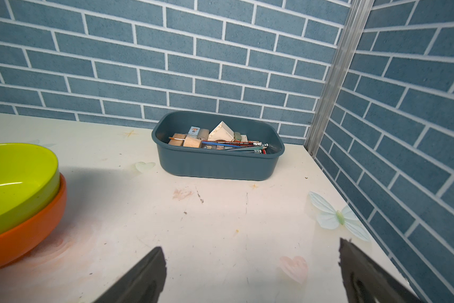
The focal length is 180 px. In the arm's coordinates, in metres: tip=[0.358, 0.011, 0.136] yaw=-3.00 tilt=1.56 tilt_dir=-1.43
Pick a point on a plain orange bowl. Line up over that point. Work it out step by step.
Plain orange bowl: pixel (40, 225)
Spot straight below the gripper: below the image
Offset right in the image ≈ -0.189 m
Offset up in the image ≈ 0.058 m
Image right, in the arm's axes = (cos(yaw), sin(yaw)) = (cos(-3.00), sin(-3.00)) = (-0.990, -0.141)
Image up, in the arm's axes = (-sin(yaw), cos(yaw)) = (0.141, -0.990)
Move = offset right × image right + offset up × image up = -0.189 × (-0.990, -0.141) + 0.058 × (0.141, -0.990) = (0.195, -0.031) m
Target = tip + move = (0.358, 0.011) + (0.195, -0.031) = (0.553, -0.020) m
Length of the move = √(0.195² + (-0.031)²) = 0.197 m
Lined up before the move (within 0.02 m)? 0.197 ≥ 0.02, so no
